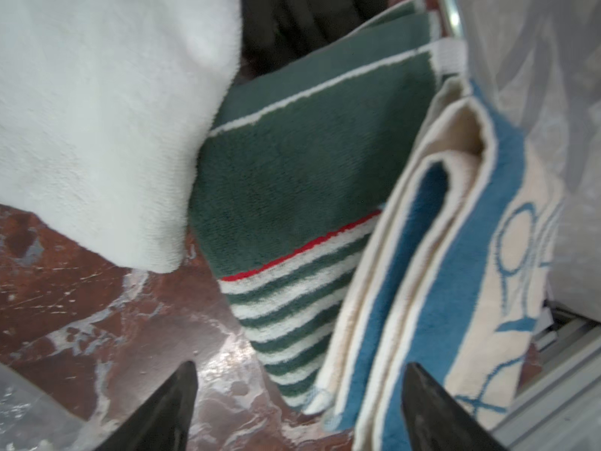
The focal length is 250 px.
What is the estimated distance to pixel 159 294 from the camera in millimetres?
178

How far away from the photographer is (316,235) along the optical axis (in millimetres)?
154

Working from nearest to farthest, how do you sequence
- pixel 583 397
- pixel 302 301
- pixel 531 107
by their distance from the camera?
pixel 302 301, pixel 531 107, pixel 583 397

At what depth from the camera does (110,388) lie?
0.580 ft

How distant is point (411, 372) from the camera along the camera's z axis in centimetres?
8.6

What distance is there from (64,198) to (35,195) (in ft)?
0.056

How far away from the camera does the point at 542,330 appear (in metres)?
0.271

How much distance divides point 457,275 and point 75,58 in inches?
7.62

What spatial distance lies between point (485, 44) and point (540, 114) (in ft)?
0.261

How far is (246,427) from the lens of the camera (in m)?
0.200

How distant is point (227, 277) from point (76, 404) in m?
0.143

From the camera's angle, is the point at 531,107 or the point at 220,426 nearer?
the point at 220,426

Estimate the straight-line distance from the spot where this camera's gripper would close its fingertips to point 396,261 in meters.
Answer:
0.063

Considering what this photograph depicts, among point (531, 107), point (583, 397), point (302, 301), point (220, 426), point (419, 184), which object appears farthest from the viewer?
point (583, 397)

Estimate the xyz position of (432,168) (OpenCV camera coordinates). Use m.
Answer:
(0.059, -0.024, 0.113)

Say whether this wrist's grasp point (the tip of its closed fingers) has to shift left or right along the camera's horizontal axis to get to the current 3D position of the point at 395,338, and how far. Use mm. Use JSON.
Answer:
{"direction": "right", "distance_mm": 46}

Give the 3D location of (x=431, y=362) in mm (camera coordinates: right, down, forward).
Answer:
(73, 71, 141)

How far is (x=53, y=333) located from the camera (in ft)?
0.546

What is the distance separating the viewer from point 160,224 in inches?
5.18

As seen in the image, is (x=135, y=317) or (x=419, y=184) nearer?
(x=419, y=184)

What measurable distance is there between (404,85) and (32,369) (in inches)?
11.18

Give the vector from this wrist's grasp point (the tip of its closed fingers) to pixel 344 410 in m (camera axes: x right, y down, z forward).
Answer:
(0.024, 0.043, 0.042)

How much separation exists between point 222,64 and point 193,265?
0.402 ft

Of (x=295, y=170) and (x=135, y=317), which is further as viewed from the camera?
(x=135, y=317)

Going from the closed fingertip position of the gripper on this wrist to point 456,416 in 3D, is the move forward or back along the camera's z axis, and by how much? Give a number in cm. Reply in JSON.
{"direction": "back", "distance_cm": 2.9}

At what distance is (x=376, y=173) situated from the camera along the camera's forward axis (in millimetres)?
149

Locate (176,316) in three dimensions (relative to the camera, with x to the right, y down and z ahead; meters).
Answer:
(-0.089, 0.061, 0.181)
